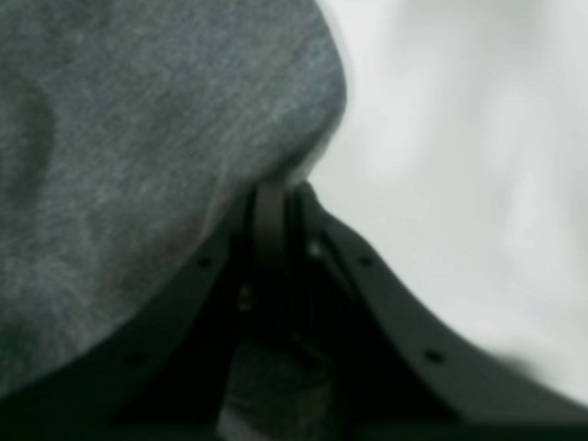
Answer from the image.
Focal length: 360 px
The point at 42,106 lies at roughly 14.3 centimetres from the camera.
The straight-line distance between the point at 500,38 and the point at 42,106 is 17.9 centimetres.
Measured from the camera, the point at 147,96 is 13.9 centimetres away.
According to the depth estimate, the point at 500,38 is 13.9 centimetres from the camera.
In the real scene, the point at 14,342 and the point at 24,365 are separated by 1.0 centimetres, point to point.
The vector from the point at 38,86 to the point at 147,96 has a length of 4.7 centimetres.
